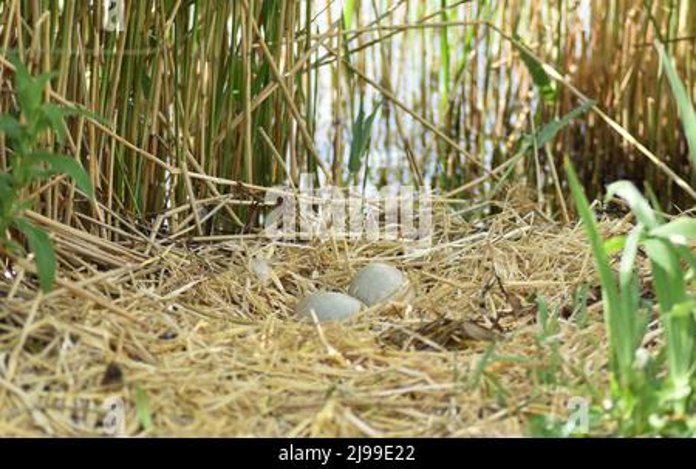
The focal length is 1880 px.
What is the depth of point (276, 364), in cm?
268.8
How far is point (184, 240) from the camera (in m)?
3.282
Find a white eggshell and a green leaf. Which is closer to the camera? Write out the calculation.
White eggshell: at (328, 307), depth ~ 295.0 cm
Green leaf: at (608, 287), depth ~ 256.3 cm
Compare the depths: 256.3 < 295.0
Closer: green leaf
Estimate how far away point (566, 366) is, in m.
2.644
